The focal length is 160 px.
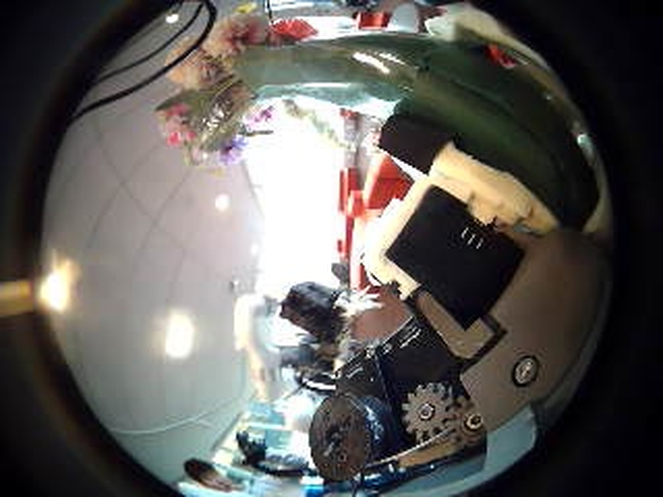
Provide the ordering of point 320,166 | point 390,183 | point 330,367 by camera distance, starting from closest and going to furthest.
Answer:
point 330,367
point 390,183
point 320,166

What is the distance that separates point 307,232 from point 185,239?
3.679m

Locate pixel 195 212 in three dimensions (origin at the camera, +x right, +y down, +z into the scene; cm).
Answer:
(-178.6, -44.8, 171.9)

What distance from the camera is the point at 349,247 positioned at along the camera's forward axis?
446.2 cm

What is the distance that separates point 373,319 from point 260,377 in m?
3.102

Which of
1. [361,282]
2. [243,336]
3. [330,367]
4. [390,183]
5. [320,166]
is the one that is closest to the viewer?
[330,367]

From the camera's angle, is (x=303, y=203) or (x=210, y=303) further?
(x=303, y=203)

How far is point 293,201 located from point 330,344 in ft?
16.009

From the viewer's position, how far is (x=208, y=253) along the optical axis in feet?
6.476

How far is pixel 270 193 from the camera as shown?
4630mm

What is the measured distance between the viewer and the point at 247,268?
3.212 m

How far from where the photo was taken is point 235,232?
9.057 feet

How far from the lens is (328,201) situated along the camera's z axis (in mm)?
4884

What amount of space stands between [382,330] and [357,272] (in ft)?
3.909

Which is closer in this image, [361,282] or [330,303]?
[330,303]

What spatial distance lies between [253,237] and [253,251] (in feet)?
1.159

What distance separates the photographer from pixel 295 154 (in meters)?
4.474

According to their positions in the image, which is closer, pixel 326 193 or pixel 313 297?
pixel 313 297

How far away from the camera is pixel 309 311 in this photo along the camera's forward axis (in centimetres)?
30.5

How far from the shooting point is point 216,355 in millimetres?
1798

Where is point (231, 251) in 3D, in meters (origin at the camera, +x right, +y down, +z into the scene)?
(-1.751, 0.122, 2.600)

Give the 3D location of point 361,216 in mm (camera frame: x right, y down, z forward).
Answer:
(653, -530, 2838)

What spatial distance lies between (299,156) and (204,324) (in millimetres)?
4901
